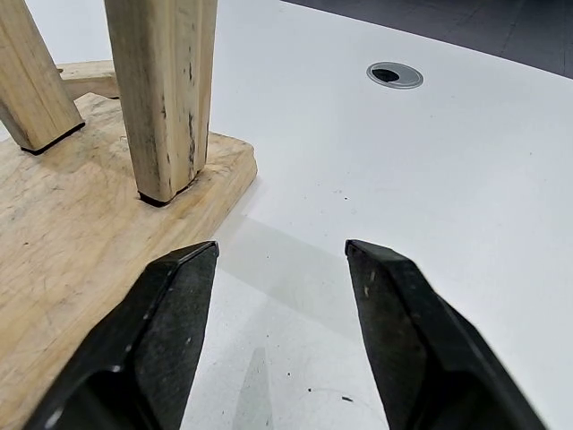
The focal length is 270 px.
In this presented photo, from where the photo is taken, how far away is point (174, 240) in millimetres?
125

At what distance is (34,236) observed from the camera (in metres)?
0.146

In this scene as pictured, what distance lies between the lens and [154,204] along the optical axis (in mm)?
147

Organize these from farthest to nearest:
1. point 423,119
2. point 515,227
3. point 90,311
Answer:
point 423,119
point 515,227
point 90,311

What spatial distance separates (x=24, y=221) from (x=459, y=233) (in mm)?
262

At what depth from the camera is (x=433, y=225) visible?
183 mm

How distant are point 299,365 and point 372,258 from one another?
0.254 feet

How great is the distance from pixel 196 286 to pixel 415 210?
16.4 cm

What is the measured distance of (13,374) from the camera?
10.5 centimetres

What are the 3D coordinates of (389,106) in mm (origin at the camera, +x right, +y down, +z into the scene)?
(108, -128, 274)

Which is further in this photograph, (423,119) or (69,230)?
(423,119)

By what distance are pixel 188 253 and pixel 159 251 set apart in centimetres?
5.6

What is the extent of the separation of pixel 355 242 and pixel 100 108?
223 millimetres

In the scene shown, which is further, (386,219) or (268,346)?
(386,219)

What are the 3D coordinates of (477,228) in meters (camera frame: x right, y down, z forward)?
(0.131, -0.003, 0.182)

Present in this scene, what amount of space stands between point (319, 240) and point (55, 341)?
0.136 m

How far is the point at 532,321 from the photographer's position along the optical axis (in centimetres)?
14.7

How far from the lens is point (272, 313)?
14.2 cm

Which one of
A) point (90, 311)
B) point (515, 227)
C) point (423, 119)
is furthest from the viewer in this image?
point (423, 119)

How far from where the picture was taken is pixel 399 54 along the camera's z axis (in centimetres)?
33.9

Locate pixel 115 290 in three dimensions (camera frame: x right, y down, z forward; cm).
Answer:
(-6.9, 2.4, 11.3)

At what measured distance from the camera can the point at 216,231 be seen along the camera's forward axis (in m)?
0.168

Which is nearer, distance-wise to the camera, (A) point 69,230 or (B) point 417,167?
(A) point 69,230
